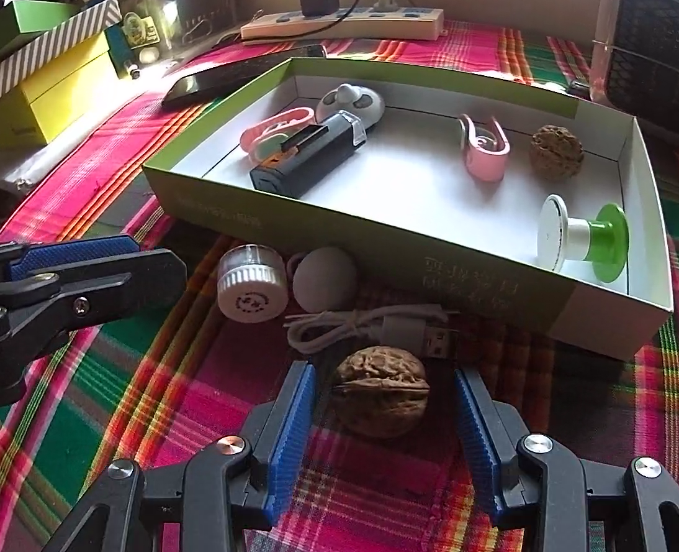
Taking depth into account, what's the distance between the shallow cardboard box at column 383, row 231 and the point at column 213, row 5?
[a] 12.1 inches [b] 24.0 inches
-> b
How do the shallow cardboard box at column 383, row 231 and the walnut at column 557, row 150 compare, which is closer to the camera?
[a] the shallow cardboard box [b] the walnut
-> a
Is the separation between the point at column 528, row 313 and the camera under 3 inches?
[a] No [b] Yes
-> a
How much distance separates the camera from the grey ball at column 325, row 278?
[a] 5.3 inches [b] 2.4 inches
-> a
